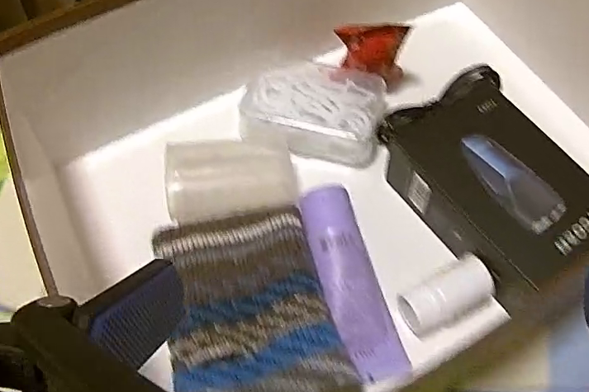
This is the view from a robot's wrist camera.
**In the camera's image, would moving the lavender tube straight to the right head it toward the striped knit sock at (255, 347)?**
No.

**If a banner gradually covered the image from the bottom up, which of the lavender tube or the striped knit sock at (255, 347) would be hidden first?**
The striped knit sock.

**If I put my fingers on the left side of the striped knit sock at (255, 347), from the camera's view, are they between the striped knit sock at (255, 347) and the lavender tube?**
No.

